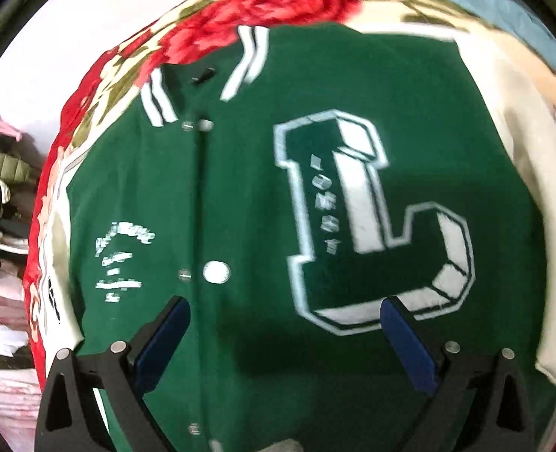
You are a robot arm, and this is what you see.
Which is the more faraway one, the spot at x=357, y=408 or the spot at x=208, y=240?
The spot at x=208, y=240.

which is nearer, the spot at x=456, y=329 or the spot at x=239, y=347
The spot at x=456, y=329.

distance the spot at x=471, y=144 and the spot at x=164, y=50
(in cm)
51.6 cm.

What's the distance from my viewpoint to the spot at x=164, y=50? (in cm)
32.1 cm.

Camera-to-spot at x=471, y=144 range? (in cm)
11.7 cm.

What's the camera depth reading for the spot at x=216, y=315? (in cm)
14.8 cm.

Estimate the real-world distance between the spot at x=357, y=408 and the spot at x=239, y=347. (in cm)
9.0 cm.

